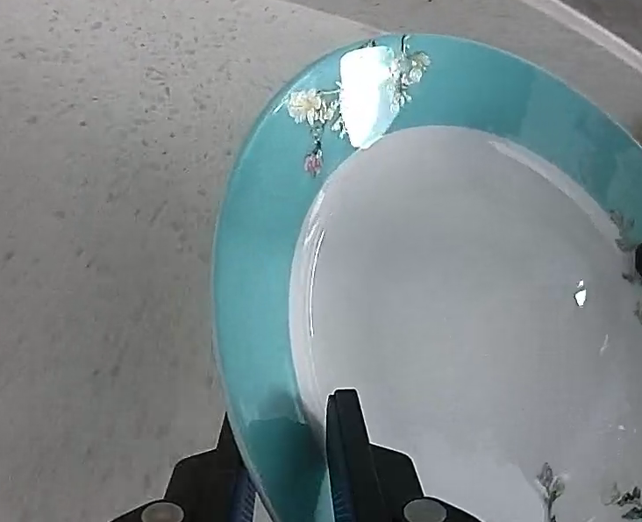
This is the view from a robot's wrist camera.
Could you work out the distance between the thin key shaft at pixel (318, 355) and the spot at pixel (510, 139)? Not found
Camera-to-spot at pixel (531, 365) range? 17.9 centimetres
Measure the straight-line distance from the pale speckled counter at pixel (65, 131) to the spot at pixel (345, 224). 13.2 centimetres
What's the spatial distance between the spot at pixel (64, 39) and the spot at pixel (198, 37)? 6.7 centimetres
